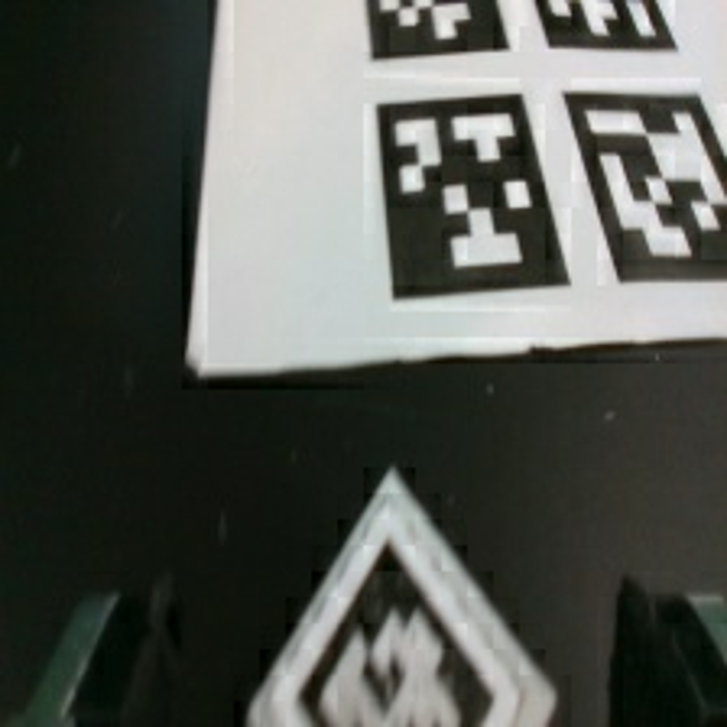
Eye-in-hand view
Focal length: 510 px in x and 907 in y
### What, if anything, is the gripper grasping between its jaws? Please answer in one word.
Nothing

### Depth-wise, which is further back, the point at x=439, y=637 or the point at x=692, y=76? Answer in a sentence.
The point at x=692, y=76 is further.

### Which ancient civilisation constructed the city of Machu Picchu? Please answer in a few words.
The Inca civilisation

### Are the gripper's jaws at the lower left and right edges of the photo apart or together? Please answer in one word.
Apart

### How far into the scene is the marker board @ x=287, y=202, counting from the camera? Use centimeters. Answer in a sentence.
I'd say 14.7 cm.

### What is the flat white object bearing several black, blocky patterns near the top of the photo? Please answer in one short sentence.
It is a sheet printed with fiducial markers.

